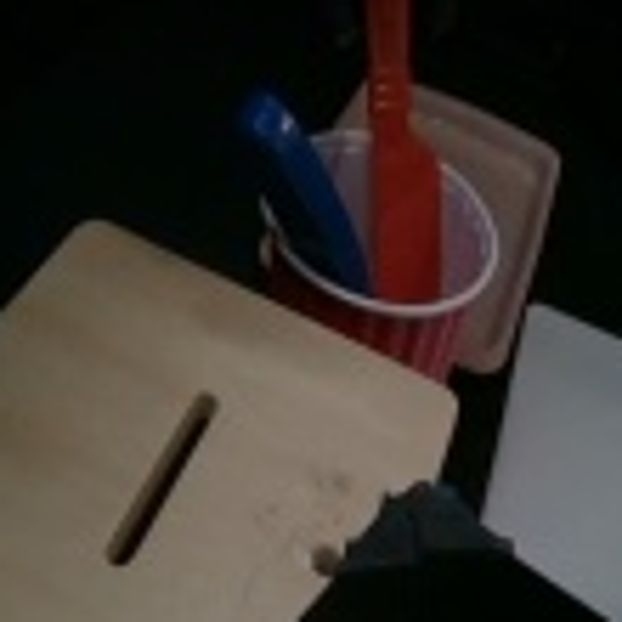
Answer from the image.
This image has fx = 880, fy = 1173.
1. What distance separates the spot at (325, 195) from the camera? [mm] Reply in plain English.
Maybe 316 millimetres.
2. how far is the spot at (325, 195) from the spot at (217, 347) in real life
[mm] Reply in plain English.
They're about 56 millimetres apart.
3. From the viewpoint of this shot, is the spot at (2, 590) under 600 millimetres away? Yes or no?
Yes.
4. Measured from the camera, is the spot at (279, 245) farther than the spot at (590, 212)? Yes or no?
No.
5. Camera-to-spot at (432, 342) range? [mm] Reply in plain English.
The spot at (432, 342) sits about 347 millimetres away.
6. what depth is the spot at (217, 347) at
[mm] Reply in plain English.
I'd say 304 millimetres.
7. I'd like to know the distance between the spot at (161, 313) and the spot at (432, 342). [mm] Reply in plain English.
107 millimetres or so.
